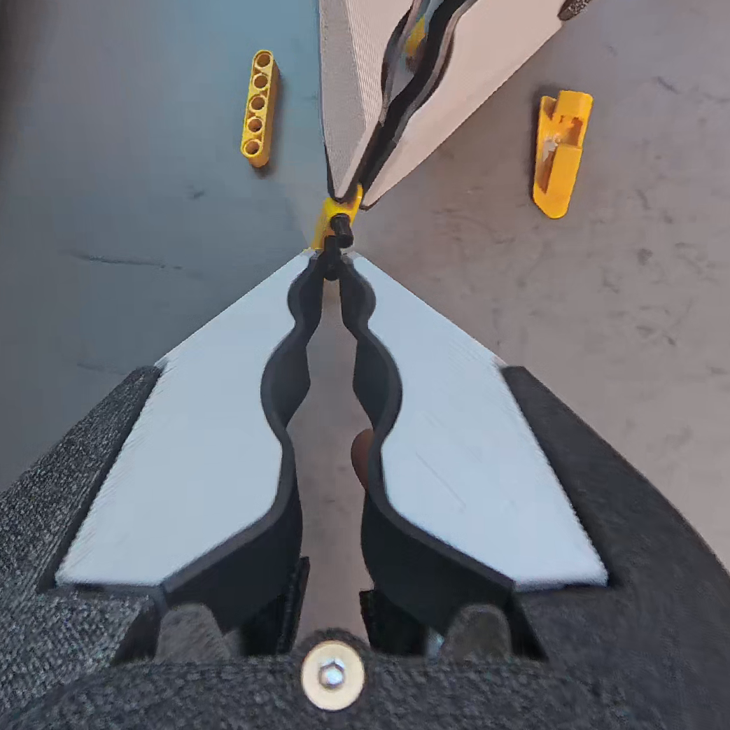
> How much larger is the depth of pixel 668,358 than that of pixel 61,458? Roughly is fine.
0.09 meters
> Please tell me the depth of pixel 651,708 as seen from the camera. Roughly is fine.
0.06 meters
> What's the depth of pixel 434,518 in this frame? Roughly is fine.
0.07 meters
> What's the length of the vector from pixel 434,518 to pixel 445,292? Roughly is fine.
0.11 meters
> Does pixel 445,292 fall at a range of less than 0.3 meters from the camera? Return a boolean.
True
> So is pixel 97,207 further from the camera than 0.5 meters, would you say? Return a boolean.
False
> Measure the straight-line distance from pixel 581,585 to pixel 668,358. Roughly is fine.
0.12 meters
